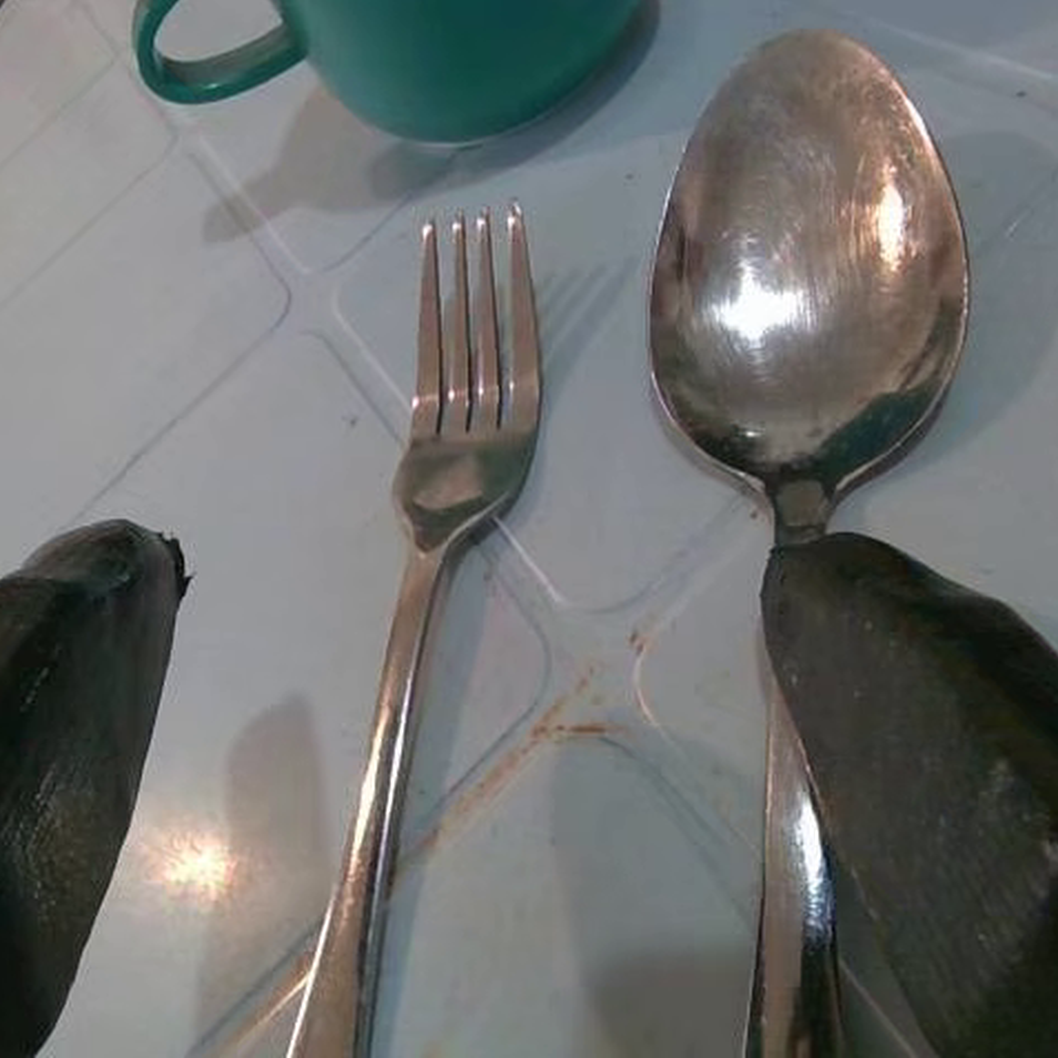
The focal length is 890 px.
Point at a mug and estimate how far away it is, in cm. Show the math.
Pixel: (426, 65)
Edge pixels: (140, 67), (593, 67)
Size in pixels = 593 - 140 = 453 px
Real size ≈ 8.9 cm
Depth = focal length · real size / size in pixels = 890 · 8.9 / 453 = 17.5 cm
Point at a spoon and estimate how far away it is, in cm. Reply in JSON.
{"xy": [812, 249], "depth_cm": 11.5}
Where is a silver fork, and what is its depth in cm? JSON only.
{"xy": [462, 471], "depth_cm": 13.7}
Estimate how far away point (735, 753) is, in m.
0.102
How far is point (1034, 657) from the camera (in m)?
0.067
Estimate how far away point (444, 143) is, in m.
0.182
